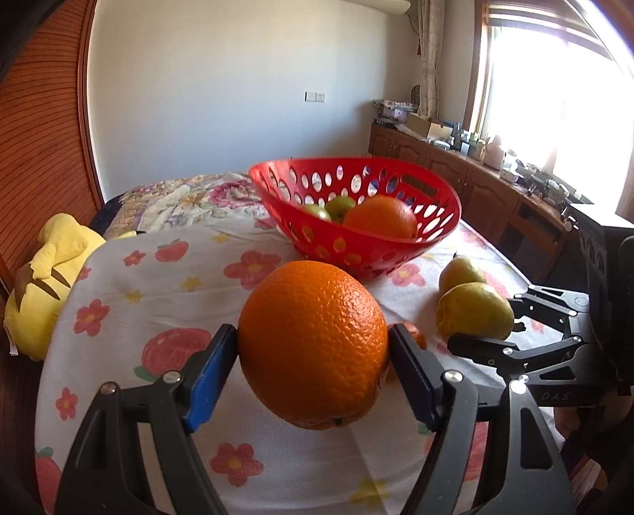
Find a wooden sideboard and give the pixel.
(476, 186)
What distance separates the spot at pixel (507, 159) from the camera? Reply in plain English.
Estimated at 111cm.
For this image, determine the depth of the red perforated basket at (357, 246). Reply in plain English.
19cm from the camera.
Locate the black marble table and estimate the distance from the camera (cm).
I can't answer that: there isn't a black marble table in the photo.
